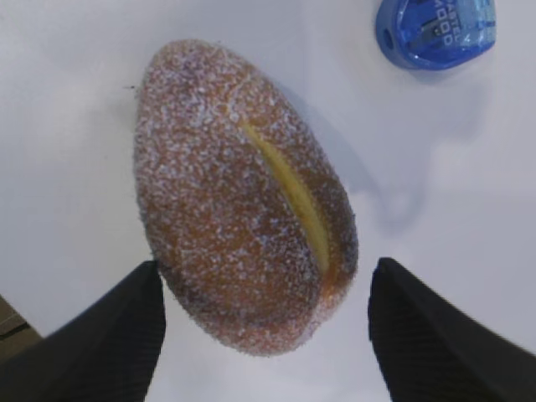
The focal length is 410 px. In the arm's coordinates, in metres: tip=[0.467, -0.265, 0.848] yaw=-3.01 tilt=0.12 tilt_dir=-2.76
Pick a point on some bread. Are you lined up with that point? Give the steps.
Bread: at (243, 196)
Where the gripper would land: (265, 271)
Offset right in the picture: about -0.007 m
Offset up in the picture: about 0.025 m
Picture right, in the arm's axes = (cos(yaw), sin(yaw)) = (cos(-3.01), sin(-3.01)) = (-0.991, -0.131)
Picture up, in the arm's axes = (-sin(yaw), cos(yaw)) = (0.131, -0.991)
Move = offset right * picture right + offset up * picture up = -0.007 * (-0.991, -0.131) + 0.025 * (0.131, -0.991) = (0.010, -0.024) m
New position = tip + move = (0.467, -0.265) + (0.010, -0.024) = (0.477, -0.289) m
Distance to move = sqrt(0.010^2 + (-0.024)^2) = 0.026 m
Lined up (within 0.02 m)? 0.026 >= 0.02, so no
